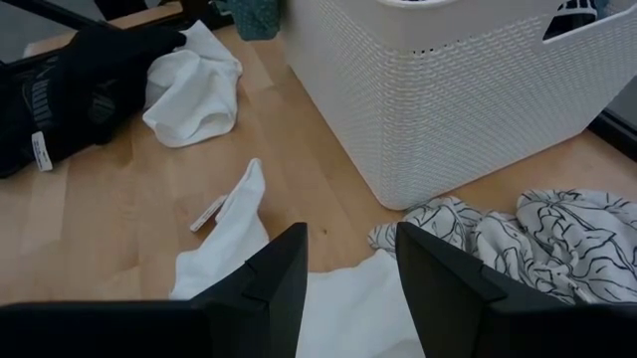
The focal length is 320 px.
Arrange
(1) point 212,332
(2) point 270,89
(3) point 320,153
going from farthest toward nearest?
1. (2) point 270,89
2. (3) point 320,153
3. (1) point 212,332

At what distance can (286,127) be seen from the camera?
1.429 ft

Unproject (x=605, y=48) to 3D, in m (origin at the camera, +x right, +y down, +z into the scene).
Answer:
(0.211, -0.099, 0.239)

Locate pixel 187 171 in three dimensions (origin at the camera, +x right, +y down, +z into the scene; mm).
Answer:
(-172, -12, 407)

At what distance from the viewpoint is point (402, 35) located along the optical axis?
162 mm

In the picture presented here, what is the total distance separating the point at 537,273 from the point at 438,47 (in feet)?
0.572

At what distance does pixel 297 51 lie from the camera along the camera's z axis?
1.331 feet

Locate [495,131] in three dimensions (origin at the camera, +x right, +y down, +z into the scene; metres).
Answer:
(0.144, -0.042, 0.270)

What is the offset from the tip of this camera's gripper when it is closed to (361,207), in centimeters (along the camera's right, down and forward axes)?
(3.0, 0.9, 23.5)

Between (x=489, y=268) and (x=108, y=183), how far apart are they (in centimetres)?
46.0

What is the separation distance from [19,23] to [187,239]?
79.3cm

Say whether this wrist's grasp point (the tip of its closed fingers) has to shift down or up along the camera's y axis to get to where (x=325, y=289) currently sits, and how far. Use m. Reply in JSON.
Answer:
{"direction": "down", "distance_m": 0.076}

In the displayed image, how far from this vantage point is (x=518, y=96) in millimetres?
242

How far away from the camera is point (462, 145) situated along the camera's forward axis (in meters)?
0.268

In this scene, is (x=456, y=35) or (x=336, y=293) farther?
(x=336, y=293)

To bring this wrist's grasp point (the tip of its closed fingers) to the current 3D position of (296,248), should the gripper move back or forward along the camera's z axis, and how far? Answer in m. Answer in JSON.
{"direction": "back", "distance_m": 0.026}

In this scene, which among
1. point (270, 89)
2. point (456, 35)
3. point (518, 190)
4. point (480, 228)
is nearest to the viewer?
point (456, 35)

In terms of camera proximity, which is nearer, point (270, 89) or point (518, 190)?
point (518, 190)

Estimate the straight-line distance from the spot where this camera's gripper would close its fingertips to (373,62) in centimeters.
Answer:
13.4

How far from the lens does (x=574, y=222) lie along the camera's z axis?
0.781 feet

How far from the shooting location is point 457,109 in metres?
0.224

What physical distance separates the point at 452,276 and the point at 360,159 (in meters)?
0.269

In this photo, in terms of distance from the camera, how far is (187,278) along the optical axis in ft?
0.934

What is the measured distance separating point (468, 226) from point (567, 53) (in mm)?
149

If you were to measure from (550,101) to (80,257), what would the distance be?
0.485 meters

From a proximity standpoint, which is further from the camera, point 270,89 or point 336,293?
point 270,89

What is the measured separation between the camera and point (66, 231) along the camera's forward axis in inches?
14.57
